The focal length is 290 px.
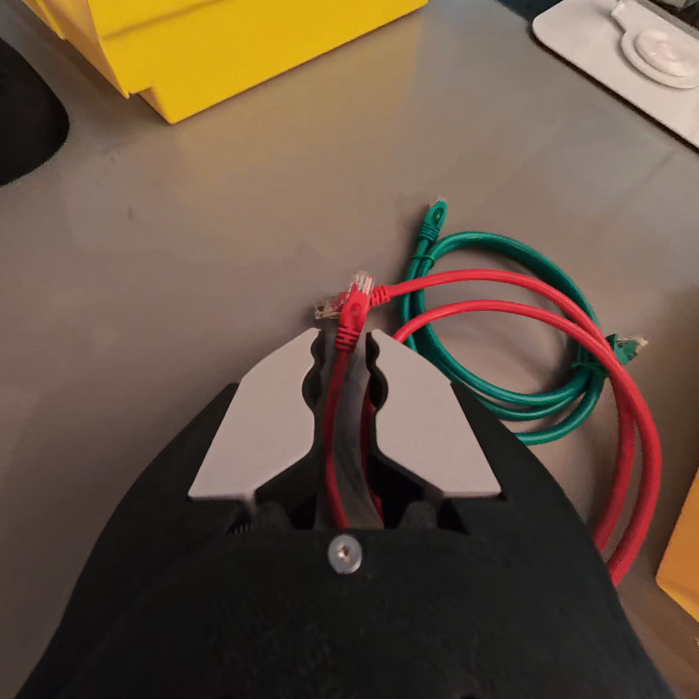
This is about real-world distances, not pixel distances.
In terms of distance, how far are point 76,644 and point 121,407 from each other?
113mm

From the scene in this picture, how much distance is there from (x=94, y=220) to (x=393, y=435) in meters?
0.200

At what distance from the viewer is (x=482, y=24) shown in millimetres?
275

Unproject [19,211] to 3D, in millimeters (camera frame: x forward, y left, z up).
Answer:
(159, 179, 75)

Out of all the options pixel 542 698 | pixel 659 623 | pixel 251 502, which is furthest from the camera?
pixel 659 623

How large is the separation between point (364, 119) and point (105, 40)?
5.90 inches

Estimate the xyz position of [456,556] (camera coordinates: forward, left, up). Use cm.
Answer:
(5.0, -1.8, -3.5)

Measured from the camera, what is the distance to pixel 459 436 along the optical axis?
0.077 metres

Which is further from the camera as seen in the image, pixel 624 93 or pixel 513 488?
pixel 624 93

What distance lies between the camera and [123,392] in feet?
0.449

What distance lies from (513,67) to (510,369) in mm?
281

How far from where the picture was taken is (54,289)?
5.83 inches

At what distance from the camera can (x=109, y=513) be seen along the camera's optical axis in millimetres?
121

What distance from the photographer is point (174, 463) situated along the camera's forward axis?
0.070 meters

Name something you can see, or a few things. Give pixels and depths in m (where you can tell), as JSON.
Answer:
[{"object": "yellow bin", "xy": [226, 49], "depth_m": 0.178}, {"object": "red cord", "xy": [531, 284]}, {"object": "coiled green cord", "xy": [510, 245]}, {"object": "grey table", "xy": [189, 264], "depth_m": 0.162}]

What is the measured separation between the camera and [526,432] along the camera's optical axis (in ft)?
0.512

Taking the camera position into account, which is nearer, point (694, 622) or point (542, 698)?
point (542, 698)

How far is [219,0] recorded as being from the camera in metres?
0.157
